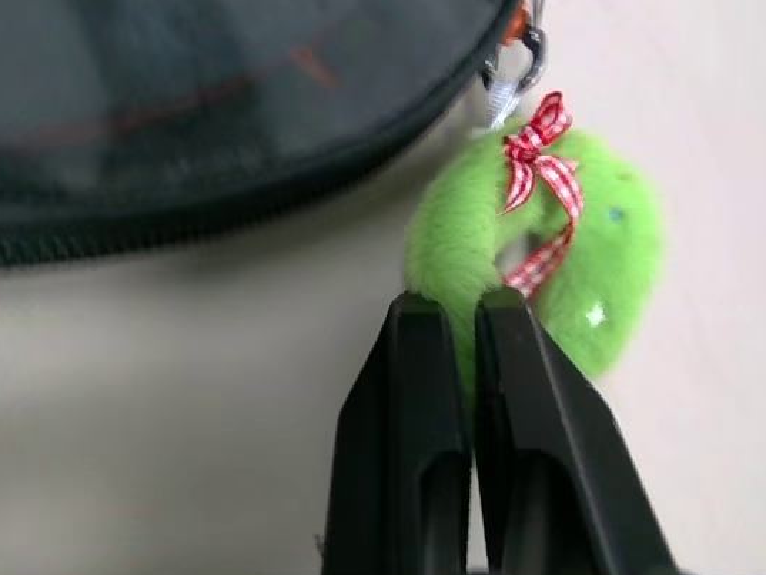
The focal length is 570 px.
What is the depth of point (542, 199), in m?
0.112
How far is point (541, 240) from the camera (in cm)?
11.8
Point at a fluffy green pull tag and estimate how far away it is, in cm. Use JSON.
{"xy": [589, 250], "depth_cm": 11.9}
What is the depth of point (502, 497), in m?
0.067
